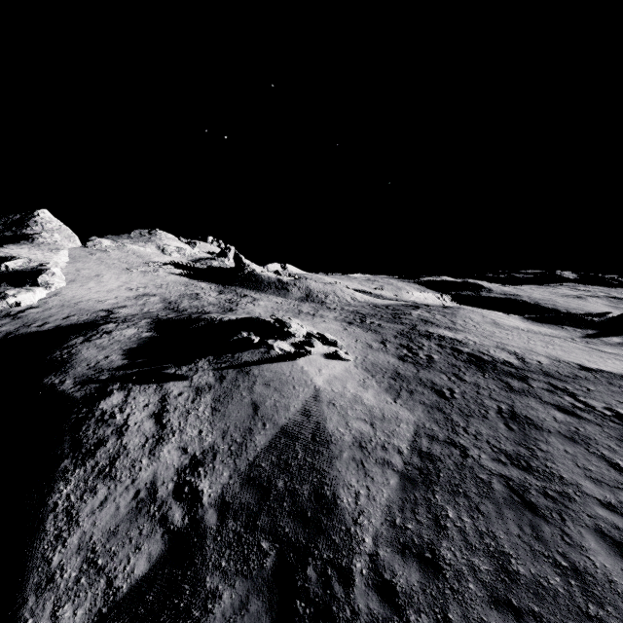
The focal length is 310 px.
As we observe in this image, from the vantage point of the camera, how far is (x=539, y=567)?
6031 millimetres

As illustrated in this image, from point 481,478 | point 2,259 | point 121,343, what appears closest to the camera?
point 481,478

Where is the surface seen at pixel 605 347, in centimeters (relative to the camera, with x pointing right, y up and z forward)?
(2282, -275, 2414)

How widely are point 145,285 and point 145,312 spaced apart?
43.6 feet

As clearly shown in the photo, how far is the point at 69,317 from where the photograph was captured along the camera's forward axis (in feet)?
77.9

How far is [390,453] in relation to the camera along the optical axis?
943cm

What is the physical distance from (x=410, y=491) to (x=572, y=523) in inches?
136

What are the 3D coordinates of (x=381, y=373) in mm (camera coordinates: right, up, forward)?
(3343, -2969, 14961)

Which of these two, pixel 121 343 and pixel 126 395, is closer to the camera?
pixel 126 395

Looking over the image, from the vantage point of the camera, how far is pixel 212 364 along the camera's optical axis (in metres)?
14.0

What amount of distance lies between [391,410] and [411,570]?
5.76 meters

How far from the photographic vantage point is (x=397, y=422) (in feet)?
35.8

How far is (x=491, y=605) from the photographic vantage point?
17.9 ft

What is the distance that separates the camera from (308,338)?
18.7 meters

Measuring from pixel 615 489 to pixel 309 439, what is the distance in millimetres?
8088

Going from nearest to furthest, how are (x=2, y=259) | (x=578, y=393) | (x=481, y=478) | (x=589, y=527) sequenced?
(x=589, y=527), (x=481, y=478), (x=578, y=393), (x=2, y=259)

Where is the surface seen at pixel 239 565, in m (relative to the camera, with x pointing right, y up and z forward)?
(-1.45, -5.15, 6.33)

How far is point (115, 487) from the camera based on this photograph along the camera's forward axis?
783cm

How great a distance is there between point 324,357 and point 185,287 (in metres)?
31.7

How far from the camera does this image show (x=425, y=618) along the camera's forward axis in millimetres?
5340

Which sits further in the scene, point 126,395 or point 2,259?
point 2,259

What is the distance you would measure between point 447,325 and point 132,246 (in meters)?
55.7
